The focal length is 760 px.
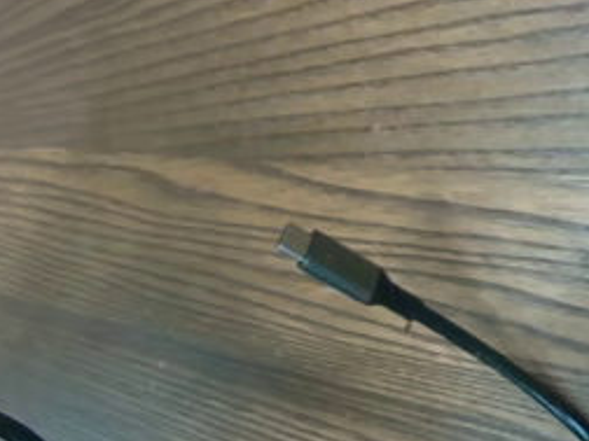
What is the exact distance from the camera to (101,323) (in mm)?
338

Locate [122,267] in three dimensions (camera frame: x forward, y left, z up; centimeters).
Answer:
(32.7, 7.2, -2.0)

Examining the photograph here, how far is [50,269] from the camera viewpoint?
362 millimetres

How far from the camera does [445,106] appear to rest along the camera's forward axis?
227 millimetres

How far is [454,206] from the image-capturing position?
0.738 feet

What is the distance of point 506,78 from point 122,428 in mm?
221

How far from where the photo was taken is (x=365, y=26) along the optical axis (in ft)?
0.80

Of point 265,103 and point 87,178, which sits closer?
point 265,103

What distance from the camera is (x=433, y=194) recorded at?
23.0cm

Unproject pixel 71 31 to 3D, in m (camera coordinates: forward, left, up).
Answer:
(0.346, 0.096, 0.082)

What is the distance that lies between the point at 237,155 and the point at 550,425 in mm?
145

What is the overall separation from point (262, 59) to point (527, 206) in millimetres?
112

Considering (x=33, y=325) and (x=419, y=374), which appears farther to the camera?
(x=33, y=325)

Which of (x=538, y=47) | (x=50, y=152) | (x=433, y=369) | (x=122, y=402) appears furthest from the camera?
(x=50, y=152)

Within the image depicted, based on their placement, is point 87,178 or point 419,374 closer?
point 419,374

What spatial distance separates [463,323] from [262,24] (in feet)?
0.42

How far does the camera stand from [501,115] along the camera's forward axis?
0.21 m

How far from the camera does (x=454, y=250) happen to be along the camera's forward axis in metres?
0.23

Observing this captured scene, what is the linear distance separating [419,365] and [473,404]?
0.84 inches

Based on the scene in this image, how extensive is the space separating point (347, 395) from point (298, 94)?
104 mm

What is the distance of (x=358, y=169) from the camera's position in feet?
0.81

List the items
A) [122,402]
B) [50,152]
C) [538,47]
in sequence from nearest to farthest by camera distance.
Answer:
[538,47] < [122,402] < [50,152]

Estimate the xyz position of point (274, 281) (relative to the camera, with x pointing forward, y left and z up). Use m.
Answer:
(0.272, 0.006, -0.022)
